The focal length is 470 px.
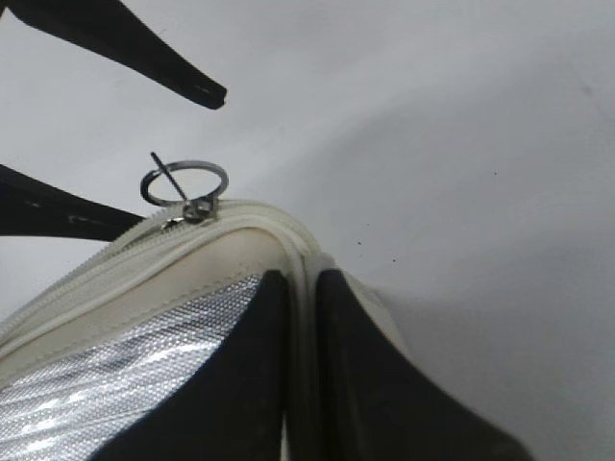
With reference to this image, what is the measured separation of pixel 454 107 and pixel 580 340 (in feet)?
0.415

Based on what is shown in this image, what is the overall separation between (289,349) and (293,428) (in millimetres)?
16

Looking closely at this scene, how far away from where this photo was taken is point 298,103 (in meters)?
0.284

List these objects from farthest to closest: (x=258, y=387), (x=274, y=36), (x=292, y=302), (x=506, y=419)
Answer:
(x=274, y=36), (x=506, y=419), (x=292, y=302), (x=258, y=387)

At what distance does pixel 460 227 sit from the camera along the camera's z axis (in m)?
0.232

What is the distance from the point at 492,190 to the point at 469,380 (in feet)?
0.296

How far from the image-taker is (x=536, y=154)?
0.230 meters

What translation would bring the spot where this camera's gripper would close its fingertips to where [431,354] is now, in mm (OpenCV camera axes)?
(58, 41, 100)

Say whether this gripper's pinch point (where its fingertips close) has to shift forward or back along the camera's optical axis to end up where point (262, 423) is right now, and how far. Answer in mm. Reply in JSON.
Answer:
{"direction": "back", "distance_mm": 59}

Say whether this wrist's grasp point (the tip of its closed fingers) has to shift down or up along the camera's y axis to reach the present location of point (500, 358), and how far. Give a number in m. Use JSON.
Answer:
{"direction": "down", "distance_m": 0.039}

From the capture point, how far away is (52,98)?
0.359 m

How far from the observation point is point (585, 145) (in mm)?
224

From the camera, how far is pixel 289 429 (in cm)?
9.6

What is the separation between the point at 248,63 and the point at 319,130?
0.240 feet

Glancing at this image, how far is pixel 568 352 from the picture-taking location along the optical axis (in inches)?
7.99

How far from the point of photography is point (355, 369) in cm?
7.6

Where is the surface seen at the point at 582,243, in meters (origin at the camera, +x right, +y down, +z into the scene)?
(0.122, 0.014, 0.213)

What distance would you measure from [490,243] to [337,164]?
0.297 ft

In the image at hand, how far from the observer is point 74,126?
344 millimetres

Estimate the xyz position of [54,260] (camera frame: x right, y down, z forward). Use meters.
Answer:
(-0.169, 0.032, 0.315)

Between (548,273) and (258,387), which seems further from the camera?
(548,273)

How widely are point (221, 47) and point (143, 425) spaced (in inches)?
11.52

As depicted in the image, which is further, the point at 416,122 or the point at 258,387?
the point at 416,122

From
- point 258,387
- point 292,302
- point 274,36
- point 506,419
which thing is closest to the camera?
point 258,387

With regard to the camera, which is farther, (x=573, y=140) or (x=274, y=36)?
(x=274, y=36)

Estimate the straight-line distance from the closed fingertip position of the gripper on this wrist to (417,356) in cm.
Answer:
12.2

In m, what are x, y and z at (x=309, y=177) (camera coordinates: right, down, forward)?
(0.000, -0.020, 0.268)
